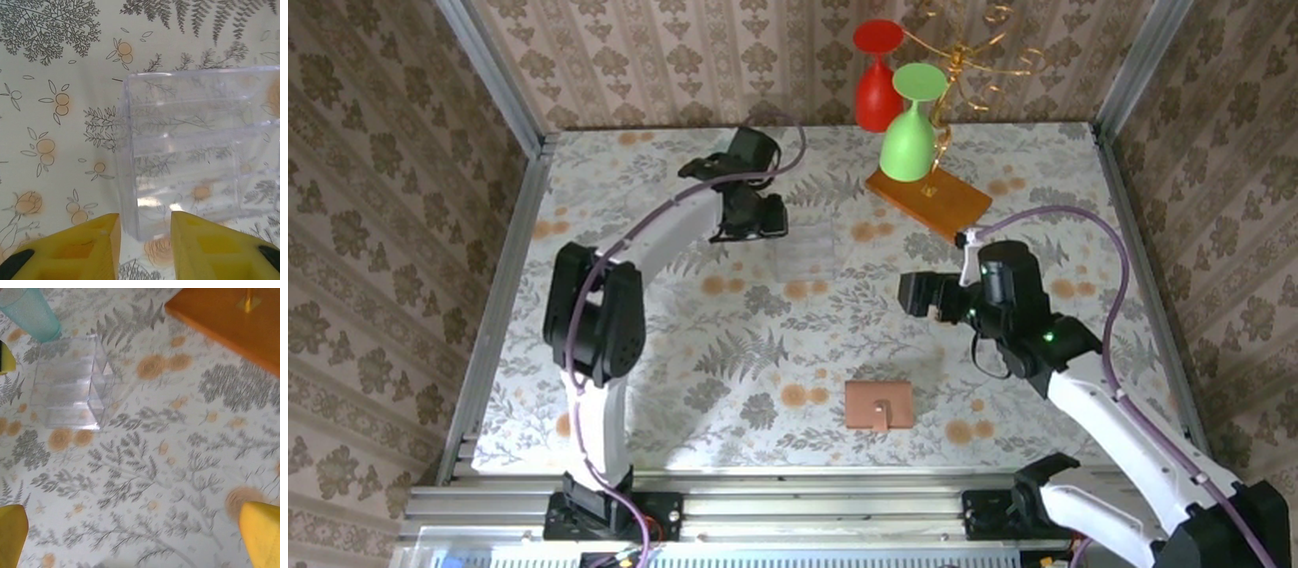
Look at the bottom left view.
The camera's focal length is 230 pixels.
> Seen from my wrist camera, is the teal cup near column 30, row 311 above or below my line, and how far? Roughly is fine. Write numbers in words.
eighty-nine millimetres up
> By how much should the gripper move forward to bring its tips level with the teal cup near column 30, row 311? Roughly is fine. Write numbers in words.
three hundred sixty-eight millimetres
> left or right of the gripper, the teal cup near column 30, row 311?
left
